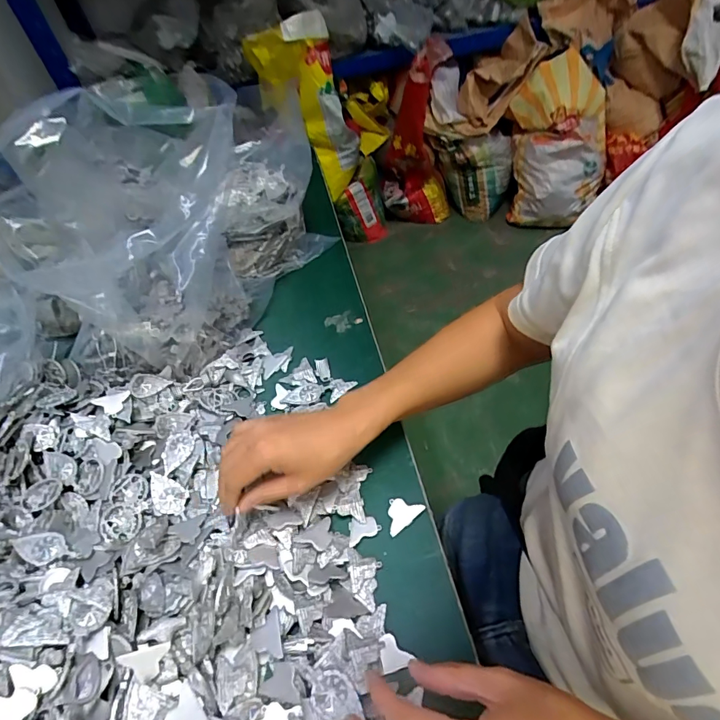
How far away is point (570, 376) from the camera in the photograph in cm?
27.6

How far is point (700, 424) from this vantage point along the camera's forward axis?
0.207 meters

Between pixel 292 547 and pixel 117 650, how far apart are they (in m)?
0.146

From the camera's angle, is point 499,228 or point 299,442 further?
point 499,228

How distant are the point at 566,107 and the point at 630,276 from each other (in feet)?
5.315

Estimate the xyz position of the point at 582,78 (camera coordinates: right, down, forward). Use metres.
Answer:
(0.783, -0.990, 1.542)

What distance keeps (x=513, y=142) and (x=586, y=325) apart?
5.684 ft

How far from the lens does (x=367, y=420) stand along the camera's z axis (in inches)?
14.21

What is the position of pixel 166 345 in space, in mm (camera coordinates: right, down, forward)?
(-220, -16, 497)

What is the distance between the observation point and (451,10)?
1613 mm

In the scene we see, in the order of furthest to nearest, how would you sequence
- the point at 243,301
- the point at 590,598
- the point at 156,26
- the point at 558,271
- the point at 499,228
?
the point at 499,228 → the point at 156,26 → the point at 243,301 → the point at 558,271 → the point at 590,598

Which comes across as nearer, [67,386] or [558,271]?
[558,271]

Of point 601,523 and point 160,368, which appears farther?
point 160,368

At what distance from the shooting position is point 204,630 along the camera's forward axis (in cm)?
32.1

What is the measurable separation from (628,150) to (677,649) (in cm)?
188.1

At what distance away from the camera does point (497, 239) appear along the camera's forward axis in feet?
5.944

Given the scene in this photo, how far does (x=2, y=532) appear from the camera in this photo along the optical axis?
1.227 feet

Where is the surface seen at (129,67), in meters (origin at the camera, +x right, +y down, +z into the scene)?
(-0.784, -0.997, 1.491)

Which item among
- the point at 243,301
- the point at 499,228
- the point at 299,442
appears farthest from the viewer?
the point at 499,228

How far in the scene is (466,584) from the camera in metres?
0.450

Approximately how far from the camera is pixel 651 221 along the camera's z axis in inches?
9.30

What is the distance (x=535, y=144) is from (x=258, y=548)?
1680 millimetres

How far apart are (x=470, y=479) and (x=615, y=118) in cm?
138.4
